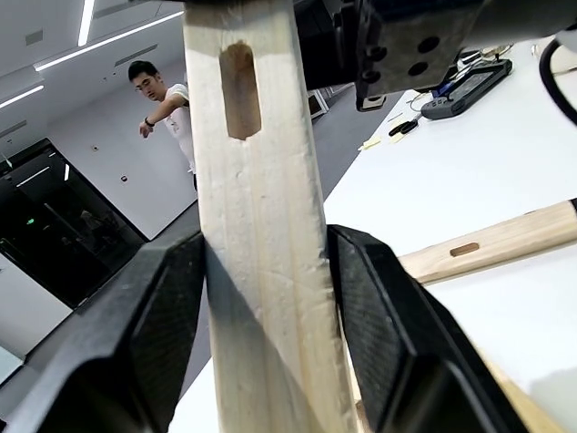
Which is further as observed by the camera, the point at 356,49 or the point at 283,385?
the point at 356,49

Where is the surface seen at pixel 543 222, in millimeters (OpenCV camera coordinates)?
(218, 6, 236)

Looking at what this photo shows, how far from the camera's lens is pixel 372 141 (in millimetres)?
734

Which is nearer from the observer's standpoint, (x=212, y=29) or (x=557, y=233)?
(x=212, y=29)

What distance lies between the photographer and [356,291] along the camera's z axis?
0.07 metres

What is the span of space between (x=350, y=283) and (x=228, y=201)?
45mm

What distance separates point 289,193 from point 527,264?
25.4 cm

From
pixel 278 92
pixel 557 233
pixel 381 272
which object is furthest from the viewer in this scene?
pixel 557 233

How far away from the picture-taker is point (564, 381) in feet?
0.52

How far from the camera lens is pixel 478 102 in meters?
0.57

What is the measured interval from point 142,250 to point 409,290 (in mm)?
67

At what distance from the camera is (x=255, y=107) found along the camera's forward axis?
0.335ft

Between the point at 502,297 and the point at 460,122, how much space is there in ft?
1.43

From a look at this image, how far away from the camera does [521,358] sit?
0.18 meters

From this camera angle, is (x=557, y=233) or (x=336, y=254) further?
(x=557, y=233)

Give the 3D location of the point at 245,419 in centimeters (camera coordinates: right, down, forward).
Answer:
(-1.3, 5.9, 7.8)

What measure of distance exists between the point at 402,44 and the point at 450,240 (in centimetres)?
24.5

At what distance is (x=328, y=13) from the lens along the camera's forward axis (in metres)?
0.12

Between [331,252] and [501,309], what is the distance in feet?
0.69

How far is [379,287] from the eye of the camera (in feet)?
0.20

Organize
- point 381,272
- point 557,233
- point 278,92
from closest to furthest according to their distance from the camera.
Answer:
point 381,272, point 278,92, point 557,233

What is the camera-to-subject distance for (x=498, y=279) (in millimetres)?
237

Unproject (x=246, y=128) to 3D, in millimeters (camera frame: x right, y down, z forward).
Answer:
(-15, -32, 101)
